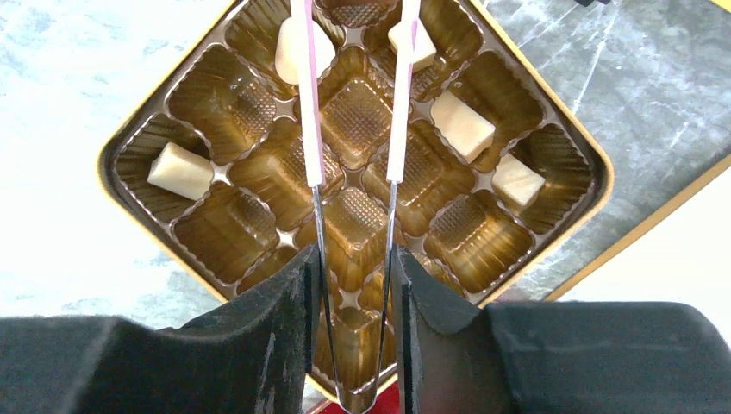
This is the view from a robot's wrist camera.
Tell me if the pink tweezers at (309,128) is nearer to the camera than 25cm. yes
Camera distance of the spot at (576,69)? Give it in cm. 21.4cm
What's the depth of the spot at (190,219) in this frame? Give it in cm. 19.0cm
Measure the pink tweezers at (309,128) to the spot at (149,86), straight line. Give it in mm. 147mm
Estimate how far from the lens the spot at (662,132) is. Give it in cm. 22.0cm
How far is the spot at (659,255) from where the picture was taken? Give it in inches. 9.2in
